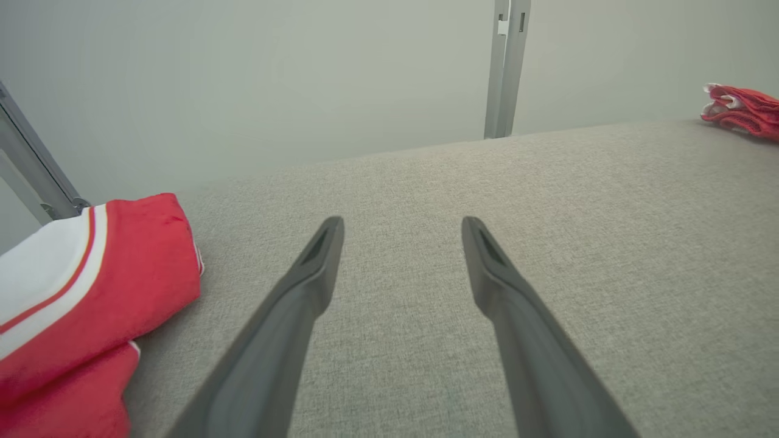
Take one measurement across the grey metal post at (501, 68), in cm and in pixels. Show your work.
True span ~ 7.0 cm
Edge pixels: (490, 67), (521, 70)
Apparent span = sqrt((521 - 490)**2 + (70 - 67)**2) = 31 px
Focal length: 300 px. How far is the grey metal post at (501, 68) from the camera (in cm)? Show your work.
Depth = focal length * true span / apparent span = 300 * 7.0 / 31 = 67.7 cm
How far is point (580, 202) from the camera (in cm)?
25.5
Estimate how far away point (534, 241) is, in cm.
22.2
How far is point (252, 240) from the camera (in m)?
0.259
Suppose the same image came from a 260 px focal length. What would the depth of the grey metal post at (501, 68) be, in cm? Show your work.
Depth = focal length * true span / apparent span = 260 * 7.0 / 31 = 58.7 cm
